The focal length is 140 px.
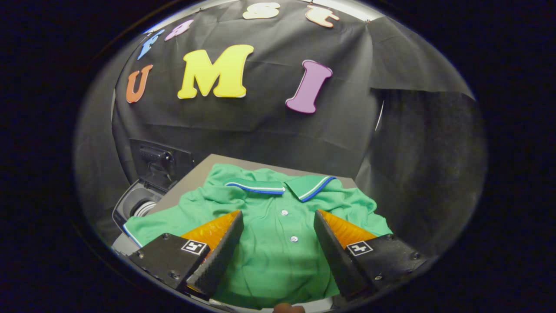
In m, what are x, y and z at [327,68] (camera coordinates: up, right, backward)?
(0.474, 0.210, -0.484)

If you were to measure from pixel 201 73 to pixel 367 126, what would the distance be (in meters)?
0.877

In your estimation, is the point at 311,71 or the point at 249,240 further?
the point at 311,71

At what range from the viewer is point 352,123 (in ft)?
2.004

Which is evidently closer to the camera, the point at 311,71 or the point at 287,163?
the point at 311,71

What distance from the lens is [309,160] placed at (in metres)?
0.713

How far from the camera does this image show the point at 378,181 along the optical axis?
499 millimetres

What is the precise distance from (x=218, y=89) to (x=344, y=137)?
65.5 centimetres

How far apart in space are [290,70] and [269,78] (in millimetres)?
107

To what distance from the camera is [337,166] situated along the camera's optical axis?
2.362ft

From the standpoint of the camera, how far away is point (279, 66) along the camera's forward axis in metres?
0.480

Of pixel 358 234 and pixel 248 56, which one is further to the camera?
pixel 248 56

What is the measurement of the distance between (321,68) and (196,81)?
58.7cm

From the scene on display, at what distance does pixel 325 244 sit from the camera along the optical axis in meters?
0.095

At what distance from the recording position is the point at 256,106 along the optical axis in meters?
0.576

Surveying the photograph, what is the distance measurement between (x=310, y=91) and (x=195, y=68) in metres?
0.576

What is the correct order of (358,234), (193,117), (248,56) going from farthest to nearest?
(193,117) > (248,56) > (358,234)

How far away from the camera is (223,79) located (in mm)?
481

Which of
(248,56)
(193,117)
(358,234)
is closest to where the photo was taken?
(358,234)

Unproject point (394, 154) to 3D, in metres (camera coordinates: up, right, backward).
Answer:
(0.016, 0.448, -0.424)

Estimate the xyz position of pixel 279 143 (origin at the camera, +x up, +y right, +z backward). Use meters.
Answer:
(0.082, -0.010, -0.673)

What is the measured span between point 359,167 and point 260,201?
0.713 metres

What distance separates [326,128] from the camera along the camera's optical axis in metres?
0.635
